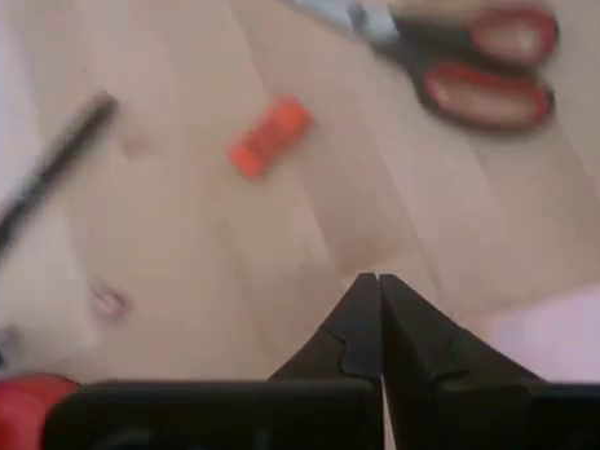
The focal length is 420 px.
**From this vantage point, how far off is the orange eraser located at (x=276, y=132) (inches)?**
approx. 9.2 inches

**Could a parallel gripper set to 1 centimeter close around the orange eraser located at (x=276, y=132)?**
no

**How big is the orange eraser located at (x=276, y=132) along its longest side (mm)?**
approx. 50 millimeters

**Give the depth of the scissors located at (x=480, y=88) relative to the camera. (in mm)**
approx. 226 millimeters

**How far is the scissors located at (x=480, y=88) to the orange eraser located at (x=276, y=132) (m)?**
approx. 0.114 meters

